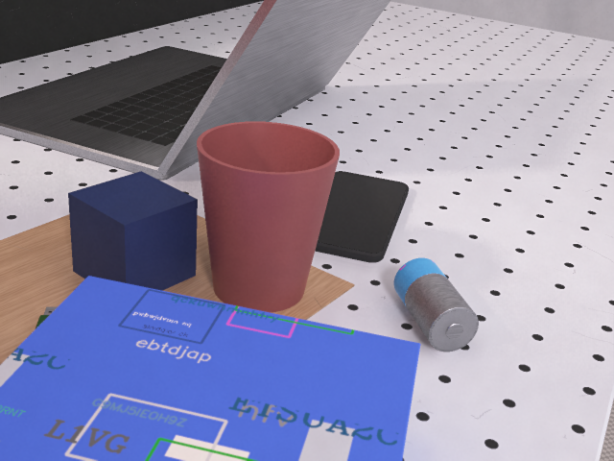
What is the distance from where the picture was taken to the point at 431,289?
468 mm

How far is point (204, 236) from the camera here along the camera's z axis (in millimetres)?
566

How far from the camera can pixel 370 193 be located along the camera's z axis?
0.648m

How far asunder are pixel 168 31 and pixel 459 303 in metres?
0.830

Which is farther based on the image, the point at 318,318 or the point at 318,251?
the point at 318,251

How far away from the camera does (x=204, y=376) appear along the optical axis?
33.3cm

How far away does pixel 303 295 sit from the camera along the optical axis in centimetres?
50.5

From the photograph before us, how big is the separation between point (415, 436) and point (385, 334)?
0.092 meters

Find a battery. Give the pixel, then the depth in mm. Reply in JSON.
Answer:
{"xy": [436, 304], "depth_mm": 456}

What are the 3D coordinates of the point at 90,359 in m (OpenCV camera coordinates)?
(-0.098, 0.058, 0.336)

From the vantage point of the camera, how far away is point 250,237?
44.8 cm

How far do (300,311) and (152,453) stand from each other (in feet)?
0.684

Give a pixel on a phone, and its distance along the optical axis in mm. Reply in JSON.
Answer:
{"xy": [361, 216], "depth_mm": 606}

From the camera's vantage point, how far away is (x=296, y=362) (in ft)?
1.142

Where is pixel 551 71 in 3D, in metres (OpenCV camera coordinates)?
(0.370, -0.240, 1.131)

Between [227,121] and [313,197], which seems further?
[227,121]

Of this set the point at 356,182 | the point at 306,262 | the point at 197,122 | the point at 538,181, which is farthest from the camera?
the point at 538,181

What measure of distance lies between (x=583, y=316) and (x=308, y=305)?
0.629ft

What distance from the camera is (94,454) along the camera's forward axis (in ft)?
0.938
